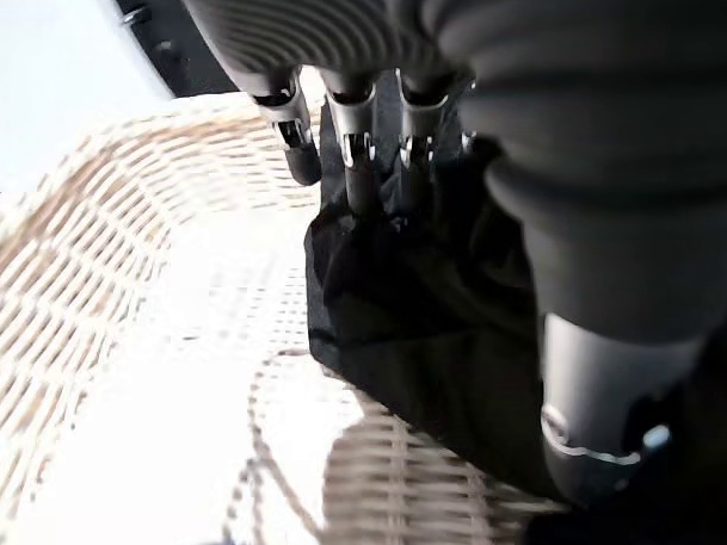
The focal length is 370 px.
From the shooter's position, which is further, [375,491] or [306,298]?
[306,298]

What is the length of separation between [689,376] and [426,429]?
3.49 inches

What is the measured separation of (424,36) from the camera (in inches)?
2.58

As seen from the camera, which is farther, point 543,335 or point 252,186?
point 252,186

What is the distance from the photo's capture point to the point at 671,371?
6.3 centimetres

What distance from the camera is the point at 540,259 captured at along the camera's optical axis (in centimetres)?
6.3

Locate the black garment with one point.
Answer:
(421,328)

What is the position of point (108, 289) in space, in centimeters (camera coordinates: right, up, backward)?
(-14.8, -1.0, -22.0)

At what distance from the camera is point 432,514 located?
0.122 meters

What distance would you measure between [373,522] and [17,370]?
0.180 meters

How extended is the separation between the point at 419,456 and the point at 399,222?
0.330 ft

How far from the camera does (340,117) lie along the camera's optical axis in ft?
0.460

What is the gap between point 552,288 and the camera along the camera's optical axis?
0.211 feet

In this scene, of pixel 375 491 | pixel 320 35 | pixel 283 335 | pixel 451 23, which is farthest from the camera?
pixel 283 335

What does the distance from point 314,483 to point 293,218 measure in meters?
0.160

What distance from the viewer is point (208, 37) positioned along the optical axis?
3.25 inches

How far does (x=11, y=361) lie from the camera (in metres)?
0.176

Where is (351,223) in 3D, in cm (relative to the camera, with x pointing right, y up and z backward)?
(-0.6, 2.3, -17.9)
